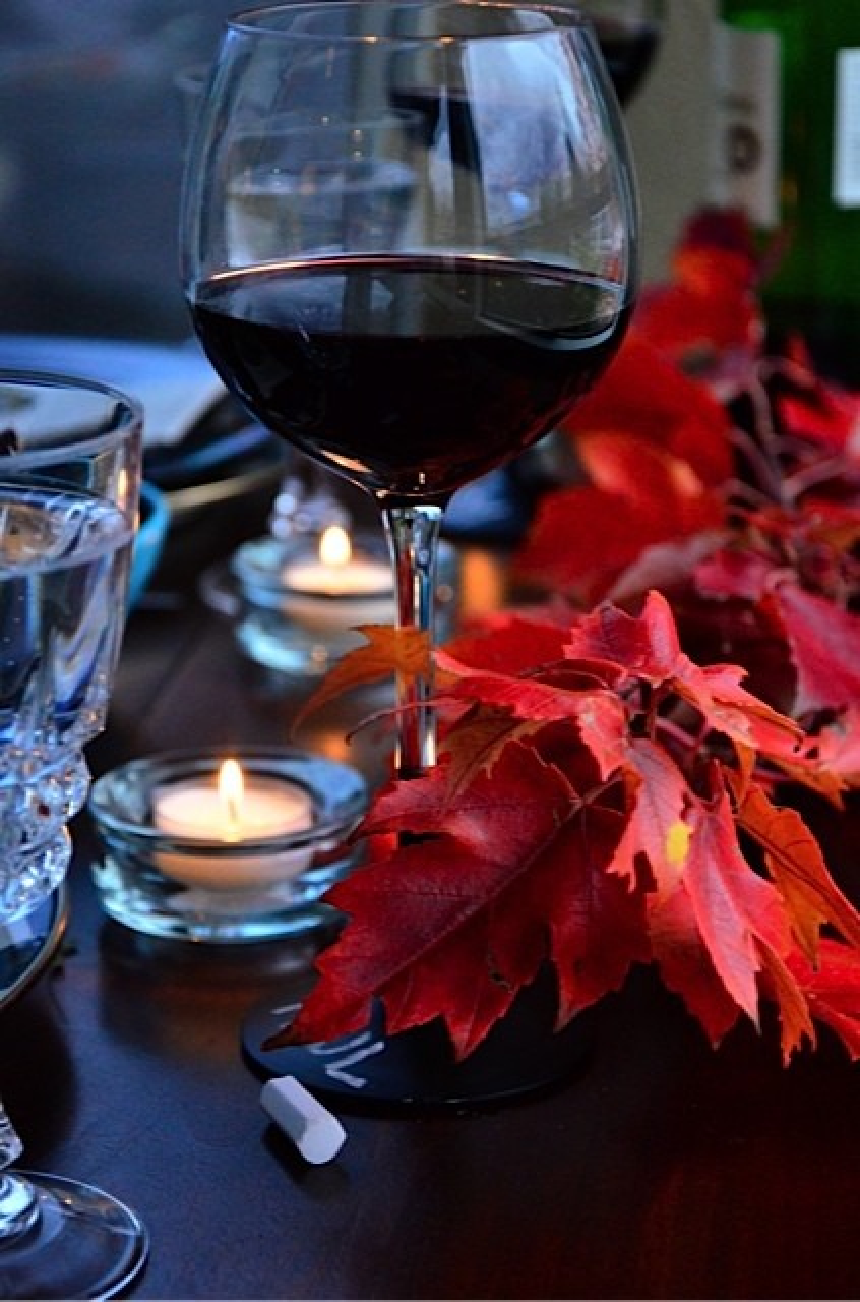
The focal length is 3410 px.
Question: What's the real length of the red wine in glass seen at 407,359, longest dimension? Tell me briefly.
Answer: Around 8.7 centimetres, longest side.

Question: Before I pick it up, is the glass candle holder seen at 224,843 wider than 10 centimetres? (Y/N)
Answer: N

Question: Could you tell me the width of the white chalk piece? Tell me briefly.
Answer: About 1.0 centimetres across.

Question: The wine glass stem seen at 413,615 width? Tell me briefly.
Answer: That'd be about 0.8 centimetres.

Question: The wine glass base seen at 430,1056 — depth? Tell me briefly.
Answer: Its depth is about 76.1 centimetres.

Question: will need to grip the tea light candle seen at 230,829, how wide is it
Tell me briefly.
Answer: 3.9 centimetres wide.

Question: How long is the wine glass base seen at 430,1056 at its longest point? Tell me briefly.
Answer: I'd say 7.5 centimetres.

